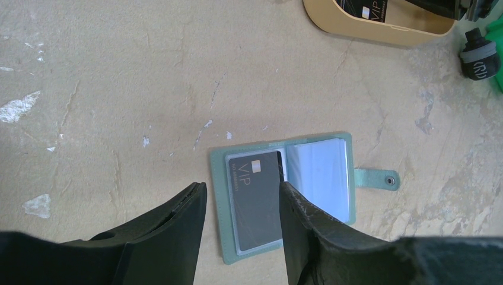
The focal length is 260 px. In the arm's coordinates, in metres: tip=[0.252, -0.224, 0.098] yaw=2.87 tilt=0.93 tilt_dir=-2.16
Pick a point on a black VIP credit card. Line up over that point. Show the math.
Black VIP credit card: at (255, 169)
Spot straight below the gripper: (209, 175)
Offset right in the picture ≈ 0.042 m
Offset up in the picture ≈ 0.005 m
Picture right, in the arm's axes = (cos(yaw), sin(yaw)) = (cos(2.87), sin(2.87)) = (-0.963, 0.268)
Picture up, in the arm's axes = (-sin(yaw), cos(yaw)) = (-0.268, -0.963)
Move = offset right × picture right + offset up × picture up = 0.042 × (-0.963, 0.268) + 0.005 × (-0.268, -0.963) = (-0.042, 0.006) m
Goal = tip + move = (0.252, -0.224) + (-0.042, 0.006) = (0.210, -0.218) m
Distance to move = √((-0.042)² + 0.006²) = 0.042 m
Lined up already (within 0.02 m)? 0.042 ≥ 0.02, so no
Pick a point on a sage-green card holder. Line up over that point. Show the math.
Sage-green card holder: at (308, 161)
Spot straight below the gripper: (209, 175)
Offset right in the picture ≈ 0.094 m
Offset up in the picture ≈ 0.012 m
Picture right, in the arm's axes = (cos(yaw), sin(yaw)) = (cos(2.87), sin(2.87)) = (-0.963, 0.268)
Picture up, in the arm's axes = (-sin(yaw), cos(yaw)) = (-0.268, -0.963)
Move = offset right × picture right + offset up × picture up = 0.094 × (-0.963, 0.268) + 0.012 × (-0.268, -0.963) = (-0.094, 0.014) m
Goal = tip + move = (0.252, -0.224) + (-0.094, 0.014) = (0.158, -0.210) m
Distance to move = √((-0.094)² + 0.014²) = 0.095 m
Lined up already (within 0.02 m)? 0.095 ≥ 0.02, so no
